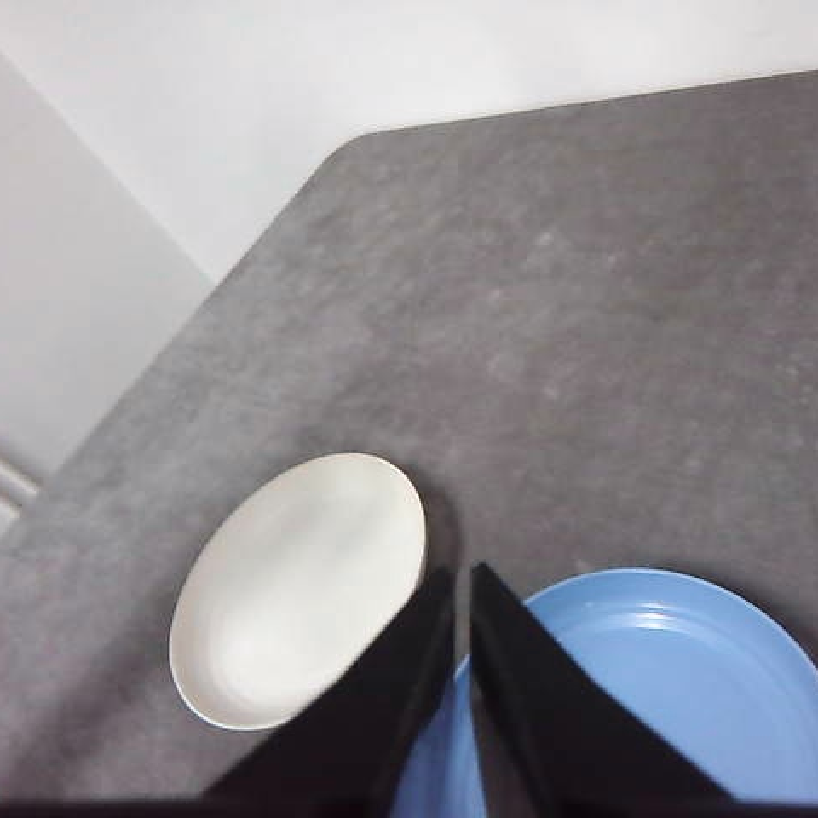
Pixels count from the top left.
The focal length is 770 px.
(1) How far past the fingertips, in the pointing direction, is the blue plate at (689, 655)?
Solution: 8.1 inches.
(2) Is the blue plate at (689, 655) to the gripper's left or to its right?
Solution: Right.
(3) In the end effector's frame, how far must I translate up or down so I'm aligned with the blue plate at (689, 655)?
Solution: Down 7.1 inches.
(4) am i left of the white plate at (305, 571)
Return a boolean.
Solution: False
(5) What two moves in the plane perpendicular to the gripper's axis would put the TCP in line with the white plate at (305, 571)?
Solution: Left 4.3 inches, down 9.2 inches.
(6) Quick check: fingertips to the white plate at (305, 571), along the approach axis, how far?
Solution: 14.2 inches.
